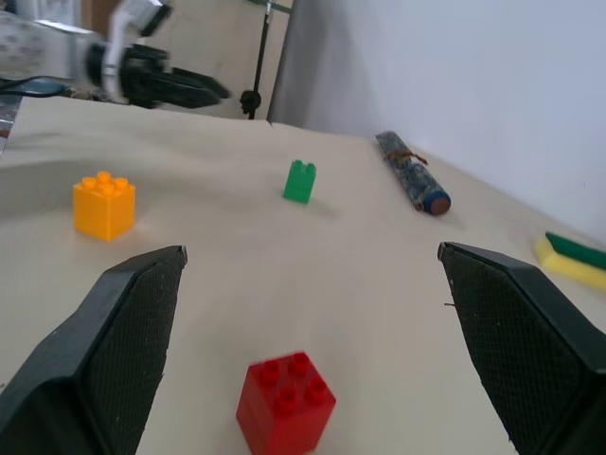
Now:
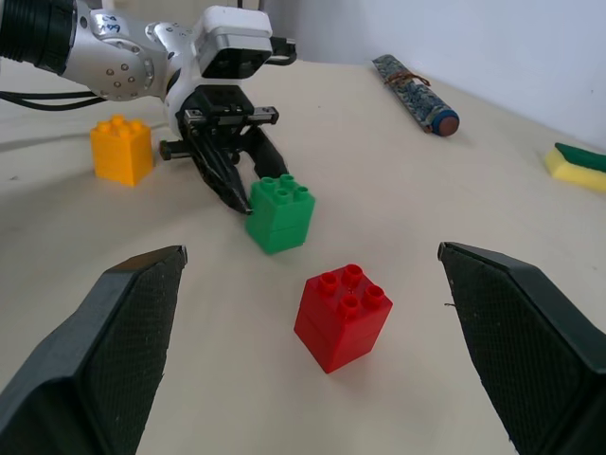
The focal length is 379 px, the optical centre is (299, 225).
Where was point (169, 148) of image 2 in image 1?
moved
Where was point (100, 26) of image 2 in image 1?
moved
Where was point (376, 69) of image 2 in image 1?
[378, 144]
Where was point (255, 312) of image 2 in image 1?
[198, 391]
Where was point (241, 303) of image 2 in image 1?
[187, 380]
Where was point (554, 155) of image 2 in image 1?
[544, 244]
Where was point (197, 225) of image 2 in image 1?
hidden
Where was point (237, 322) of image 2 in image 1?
[176, 401]
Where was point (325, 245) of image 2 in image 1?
[289, 322]
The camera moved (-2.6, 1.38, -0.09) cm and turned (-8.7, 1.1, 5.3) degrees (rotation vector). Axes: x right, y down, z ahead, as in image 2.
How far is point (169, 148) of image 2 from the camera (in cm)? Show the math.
In image 1: it moved, so can't triangulate
Depth by eye ≈ 29.7 cm
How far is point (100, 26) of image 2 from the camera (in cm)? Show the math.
In image 1: it moved, so can't triangulate
Depth by eye ≈ 26.6 cm
